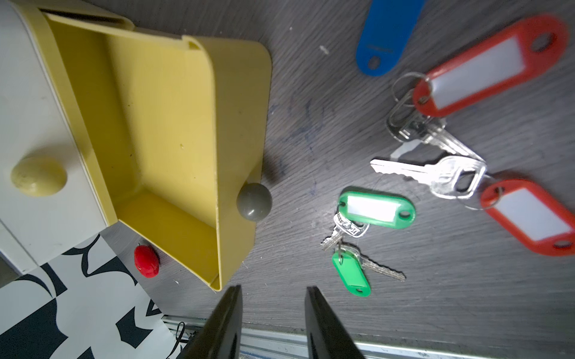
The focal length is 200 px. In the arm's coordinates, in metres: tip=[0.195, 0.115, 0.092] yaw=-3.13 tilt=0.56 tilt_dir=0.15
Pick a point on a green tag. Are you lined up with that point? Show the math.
Green tag: pixel (380, 210)
Going straight down, the gripper lands at: (335, 202)
Offset right in the picture ≈ 0.030 m
Offset up in the picture ≈ 0.005 m (measured in the arm's xy plane; from this camera angle, the point appears below the landing spot)
Picture right, in the arm's axes = (cos(yaw), sin(yaw)) = (cos(-3.13), sin(-3.13)) = (-1.000, -0.012)
Picture up, in the arm's axes = (-sin(yaw), cos(yaw)) = (0.012, -1.000)
Move = offset right × picture right + offset up × picture up = 0.030 × (-1.000, -0.012) + 0.005 × (0.012, -1.000) = (-0.030, -0.005) m
Target = tip + move = (0.195, 0.115) + (-0.030, -0.005) = (0.165, 0.110) m
Distance to move = √((-0.030)² + (-0.005)²) = 0.030 m
Lined up (within 0.02 m)? 0.030 ≥ 0.02, so no
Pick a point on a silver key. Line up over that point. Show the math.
Silver key: pixel (368, 264)
Going straight down, the gripper lands at: (335, 202)
Offset right in the picture ≈ 0.033 m
Offset up in the picture ≈ -0.048 m
Picture right, in the arm's axes = (cos(yaw), sin(yaw)) = (cos(-3.13), sin(-3.13)) = (-1.000, -0.012)
Picture up, in the arm's axes = (-sin(yaw), cos(yaw)) = (0.012, -1.000)
Move = offset right × picture right + offset up × picture up = 0.033 × (-1.000, -0.012) + (-0.048) × (0.012, -1.000) = (-0.034, 0.048) m
Target = tip + move = (0.195, 0.115) + (-0.034, 0.048) = (0.161, 0.163) m
Distance to move = √((-0.034)² + 0.048²) = 0.059 m
Lined up to begin with (within 0.02 m)? 0.059 ≥ 0.02, so no
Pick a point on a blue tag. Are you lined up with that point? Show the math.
Blue tag: pixel (392, 16)
Going straight down, the gripper lands at: (335, 202)
Offset right in the picture ≈ 0.011 m
Offset up in the picture ≈ 0.106 m
Picture right, in the arm's axes = (cos(yaw), sin(yaw)) = (cos(-3.13), sin(-3.13)) = (-1.000, -0.012)
Picture up, in the arm's axes = (-sin(yaw), cos(yaw)) = (0.012, -1.000)
Move = offset right × picture right + offset up × picture up = 0.011 × (-1.000, -0.012) + 0.106 × (0.012, -1.000) = (-0.010, -0.106) m
Target = tip + move = (0.195, 0.115) + (-0.010, -0.106) = (0.185, 0.009) m
Distance to move = √((-0.010)² + (-0.106)²) = 0.106 m
Lined up (within 0.02 m)? 0.106 ≥ 0.02, so no
